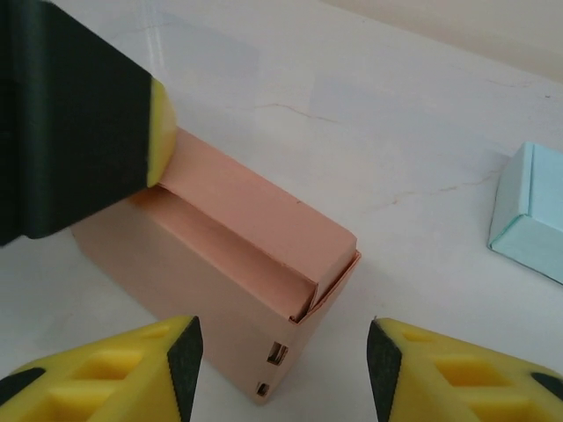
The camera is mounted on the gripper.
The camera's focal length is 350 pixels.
Input: Suppose the planner mirrors the frame horizontally. Which side, right or left, holds the light-blue box at (526, 226)?
A) right B) left
Output: B
Input: Say someone nudges the light-blue box at (526, 226) straight away from the middle of the picture. Would it slide left or right?
A) left B) right
Output: B
